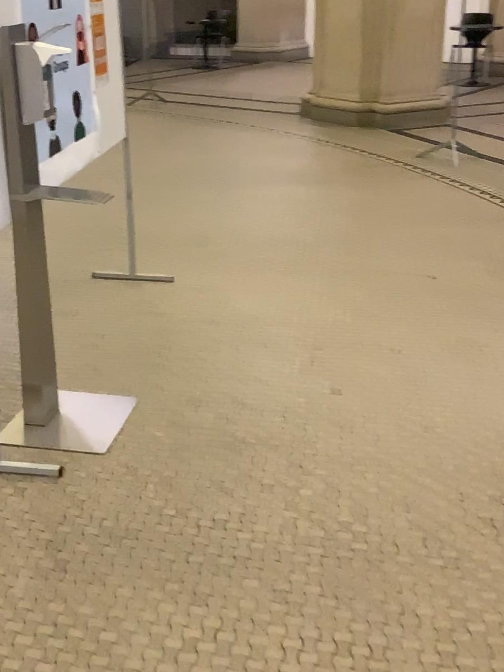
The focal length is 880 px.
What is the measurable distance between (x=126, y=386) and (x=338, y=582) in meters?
1.31

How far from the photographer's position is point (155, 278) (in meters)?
4.40

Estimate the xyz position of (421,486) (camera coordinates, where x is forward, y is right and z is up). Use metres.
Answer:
(2.75, 0.51, -0.45)

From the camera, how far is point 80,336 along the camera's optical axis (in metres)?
3.78

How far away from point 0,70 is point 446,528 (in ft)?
6.08

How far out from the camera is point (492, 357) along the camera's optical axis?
3.60 m

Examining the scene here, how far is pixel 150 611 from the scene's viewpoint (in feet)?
7.33

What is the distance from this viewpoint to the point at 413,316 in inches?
157

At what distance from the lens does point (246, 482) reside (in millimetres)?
2767

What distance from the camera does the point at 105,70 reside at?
386 cm

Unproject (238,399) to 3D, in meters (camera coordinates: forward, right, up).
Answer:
(3.27, -0.05, -0.23)

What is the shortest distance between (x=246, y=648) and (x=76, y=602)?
1.47ft

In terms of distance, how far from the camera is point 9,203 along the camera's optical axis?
2724mm

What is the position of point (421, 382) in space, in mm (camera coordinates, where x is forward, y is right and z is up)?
(3384, 635, -172)

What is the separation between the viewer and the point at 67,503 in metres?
2.65

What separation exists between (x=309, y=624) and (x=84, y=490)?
0.85m
